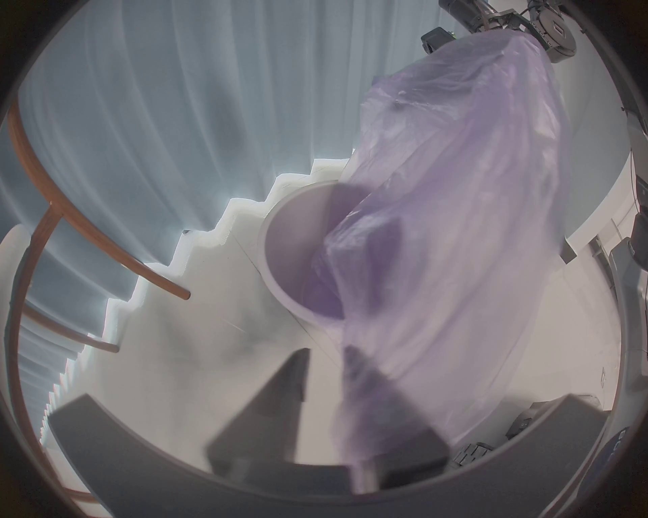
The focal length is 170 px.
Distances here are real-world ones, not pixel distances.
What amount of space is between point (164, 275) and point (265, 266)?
52.3 cm

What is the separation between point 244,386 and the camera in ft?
0.998

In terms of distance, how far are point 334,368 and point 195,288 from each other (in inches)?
16.72

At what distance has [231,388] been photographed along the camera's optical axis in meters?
0.299

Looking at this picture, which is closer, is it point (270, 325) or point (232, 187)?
point (270, 325)

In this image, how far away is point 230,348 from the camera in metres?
0.346

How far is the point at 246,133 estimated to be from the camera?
1.227 feet

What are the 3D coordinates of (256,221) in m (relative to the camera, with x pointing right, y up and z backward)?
(-0.227, 0.125, -0.553)

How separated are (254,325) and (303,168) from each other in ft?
1.846

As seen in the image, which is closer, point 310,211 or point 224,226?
point 310,211

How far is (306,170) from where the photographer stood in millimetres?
625

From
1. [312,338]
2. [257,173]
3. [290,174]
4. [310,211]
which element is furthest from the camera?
[290,174]

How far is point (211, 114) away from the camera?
1.029 feet

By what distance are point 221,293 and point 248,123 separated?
0.455m

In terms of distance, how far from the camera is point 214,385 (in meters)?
0.298

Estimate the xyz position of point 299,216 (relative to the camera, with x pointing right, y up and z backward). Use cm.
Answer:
(-4.0, 7.1, -28.2)

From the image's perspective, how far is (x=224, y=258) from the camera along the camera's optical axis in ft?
1.562

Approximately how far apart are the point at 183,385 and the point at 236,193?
23.03 inches

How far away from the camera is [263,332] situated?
37.1cm

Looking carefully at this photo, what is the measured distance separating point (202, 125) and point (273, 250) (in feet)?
1.376

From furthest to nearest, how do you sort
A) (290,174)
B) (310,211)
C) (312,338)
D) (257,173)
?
(290,174) → (257,173) → (312,338) → (310,211)

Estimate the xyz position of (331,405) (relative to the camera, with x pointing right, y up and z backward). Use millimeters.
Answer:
(15, -298, -288)

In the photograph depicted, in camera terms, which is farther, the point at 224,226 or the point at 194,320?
the point at 224,226
